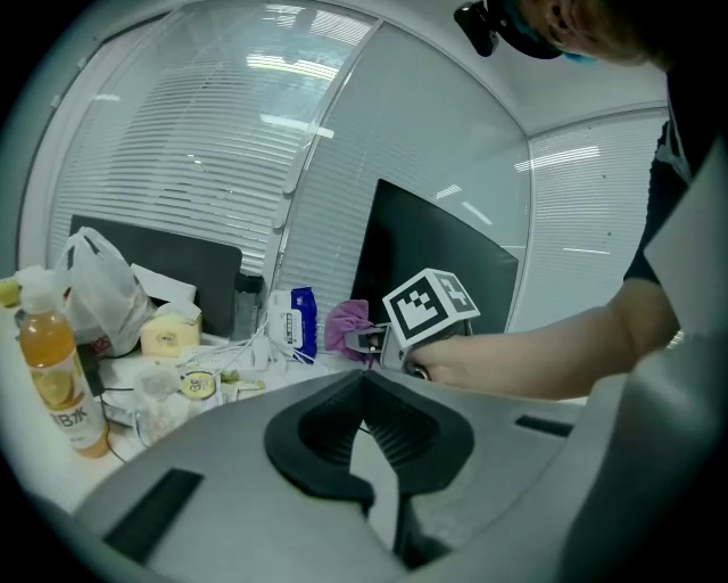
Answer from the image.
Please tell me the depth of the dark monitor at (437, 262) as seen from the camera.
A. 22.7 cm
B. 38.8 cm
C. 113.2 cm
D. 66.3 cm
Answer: B.
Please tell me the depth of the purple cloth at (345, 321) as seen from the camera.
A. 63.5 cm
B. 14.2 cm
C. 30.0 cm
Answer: C.
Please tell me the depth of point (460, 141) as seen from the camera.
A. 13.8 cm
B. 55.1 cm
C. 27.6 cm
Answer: B.
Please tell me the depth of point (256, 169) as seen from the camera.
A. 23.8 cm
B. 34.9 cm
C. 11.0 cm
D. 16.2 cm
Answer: B.
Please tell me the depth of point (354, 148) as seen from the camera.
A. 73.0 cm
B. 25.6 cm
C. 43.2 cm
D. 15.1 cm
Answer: C.
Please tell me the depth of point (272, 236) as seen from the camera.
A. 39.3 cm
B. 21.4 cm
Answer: A.
